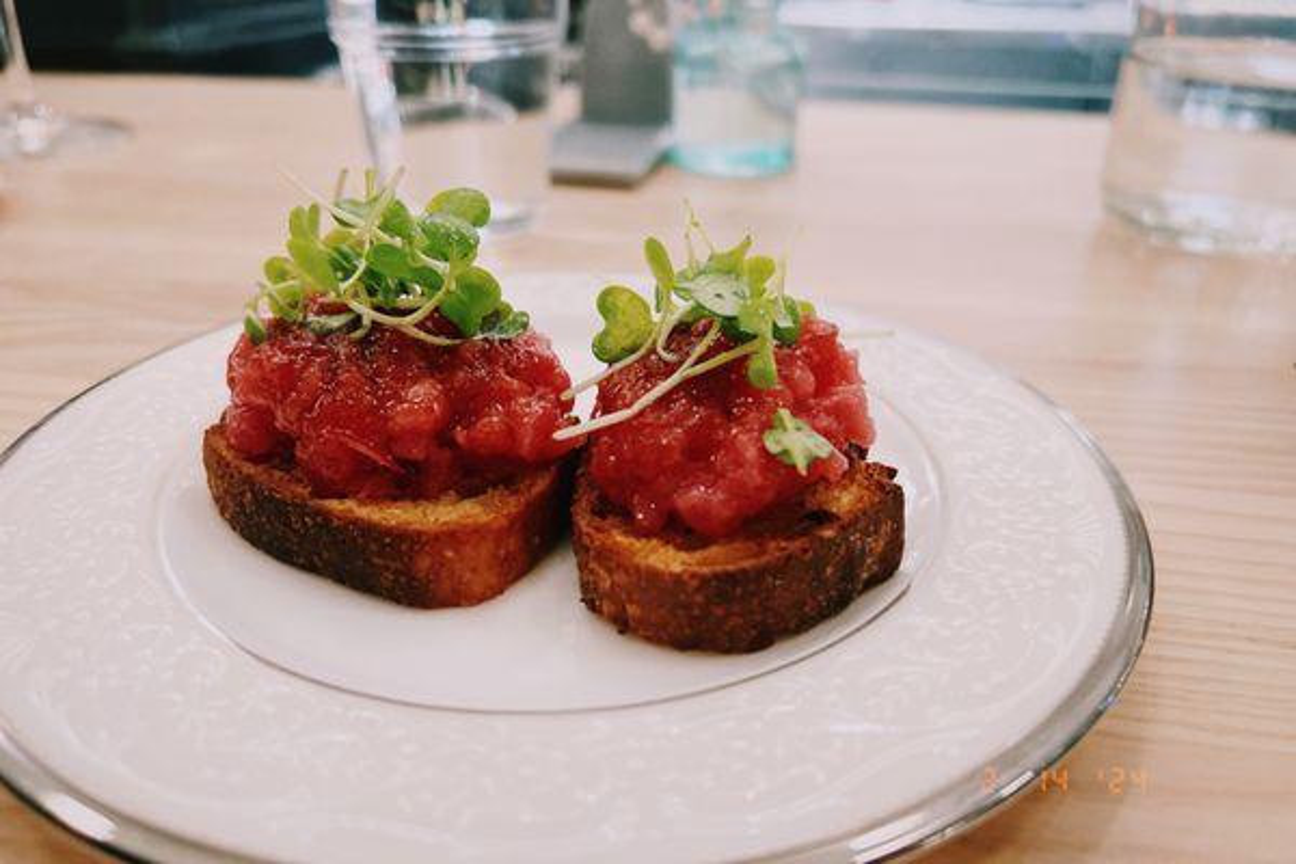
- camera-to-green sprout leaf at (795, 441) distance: 0.306 m
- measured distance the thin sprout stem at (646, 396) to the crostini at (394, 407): 0.051 m
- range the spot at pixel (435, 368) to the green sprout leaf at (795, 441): 0.078 m
